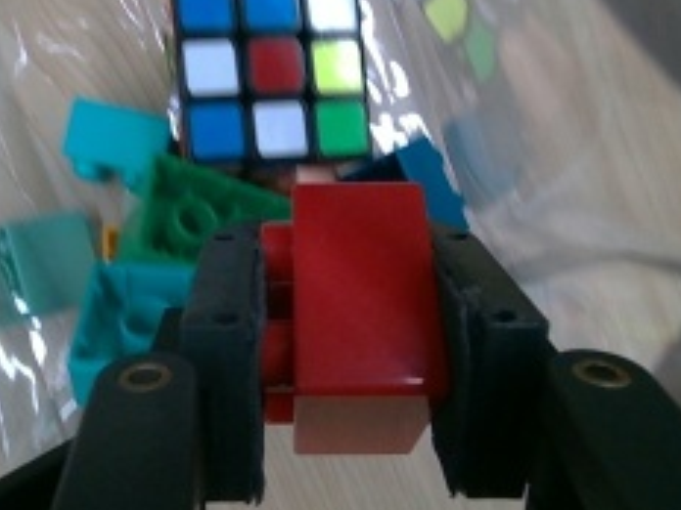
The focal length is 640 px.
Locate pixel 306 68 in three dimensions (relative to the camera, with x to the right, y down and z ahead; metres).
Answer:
(-0.010, -0.054, 0.184)

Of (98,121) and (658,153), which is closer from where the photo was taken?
(98,121)

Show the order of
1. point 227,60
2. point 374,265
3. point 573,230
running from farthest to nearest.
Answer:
1. point 573,230
2. point 227,60
3. point 374,265

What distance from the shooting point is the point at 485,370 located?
0.244 feet

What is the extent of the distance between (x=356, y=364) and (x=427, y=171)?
0.120m

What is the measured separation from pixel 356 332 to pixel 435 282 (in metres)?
0.014

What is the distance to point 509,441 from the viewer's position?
0.254 ft

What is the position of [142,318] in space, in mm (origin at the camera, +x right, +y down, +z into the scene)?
(-49, 15, 154)

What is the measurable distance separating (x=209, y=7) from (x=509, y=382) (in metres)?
0.144

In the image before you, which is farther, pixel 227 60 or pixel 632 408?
pixel 227 60

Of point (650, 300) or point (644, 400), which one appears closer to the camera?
point (644, 400)

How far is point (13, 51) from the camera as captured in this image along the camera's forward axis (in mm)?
214

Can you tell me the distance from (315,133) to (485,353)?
123 mm

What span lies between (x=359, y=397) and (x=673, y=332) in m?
0.248

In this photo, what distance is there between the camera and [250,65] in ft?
0.589

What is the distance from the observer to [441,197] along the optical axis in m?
0.198

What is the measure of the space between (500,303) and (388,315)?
0.61 inches

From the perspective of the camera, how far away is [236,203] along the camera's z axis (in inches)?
7.05

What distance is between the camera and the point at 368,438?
0.091m

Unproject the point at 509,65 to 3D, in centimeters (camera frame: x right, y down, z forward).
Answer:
(6.9, -7.8, 26.6)

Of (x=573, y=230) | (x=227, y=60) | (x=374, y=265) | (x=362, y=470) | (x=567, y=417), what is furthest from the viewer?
(x=573, y=230)

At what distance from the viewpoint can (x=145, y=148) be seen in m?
0.197

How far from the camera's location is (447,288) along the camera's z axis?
3.30 inches
